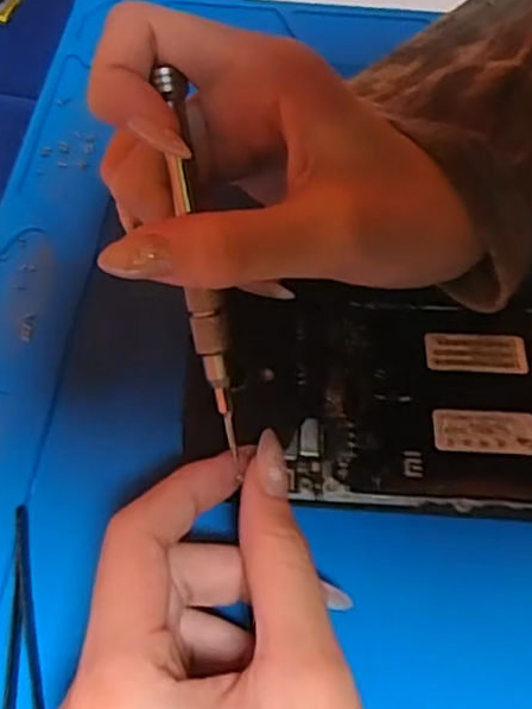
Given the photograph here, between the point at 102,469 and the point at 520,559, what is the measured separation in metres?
0.12

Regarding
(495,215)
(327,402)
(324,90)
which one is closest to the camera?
(324,90)

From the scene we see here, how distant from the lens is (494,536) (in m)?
0.23

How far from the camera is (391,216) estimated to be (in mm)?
192

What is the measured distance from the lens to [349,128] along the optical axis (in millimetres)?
189

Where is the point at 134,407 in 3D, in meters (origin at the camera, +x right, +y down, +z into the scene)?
(-0.043, 0.017, 0.244)

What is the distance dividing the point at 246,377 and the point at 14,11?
0.21 m

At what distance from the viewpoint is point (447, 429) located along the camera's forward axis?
0.786ft

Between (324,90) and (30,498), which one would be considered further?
(30,498)

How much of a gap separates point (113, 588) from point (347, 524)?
8.1 centimetres

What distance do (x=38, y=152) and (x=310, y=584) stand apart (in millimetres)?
190

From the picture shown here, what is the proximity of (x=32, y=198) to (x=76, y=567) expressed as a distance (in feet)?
0.44

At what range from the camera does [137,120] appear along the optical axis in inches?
6.76

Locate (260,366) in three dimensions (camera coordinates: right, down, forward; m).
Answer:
(-0.002, 0.003, 0.238)

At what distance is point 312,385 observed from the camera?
0.24 meters

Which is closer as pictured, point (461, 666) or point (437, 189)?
point (437, 189)

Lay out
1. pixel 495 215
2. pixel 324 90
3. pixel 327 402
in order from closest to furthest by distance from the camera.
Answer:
pixel 324 90 < pixel 495 215 < pixel 327 402

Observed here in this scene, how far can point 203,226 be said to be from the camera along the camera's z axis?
6.91 inches

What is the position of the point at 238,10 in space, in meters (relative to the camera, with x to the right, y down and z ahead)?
(-0.012, -0.152, 0.314)

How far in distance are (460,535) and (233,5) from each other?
23.1 cm

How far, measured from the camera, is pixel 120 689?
0.15 m

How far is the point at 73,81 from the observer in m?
0.29

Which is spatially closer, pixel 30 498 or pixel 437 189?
pixel 437 189
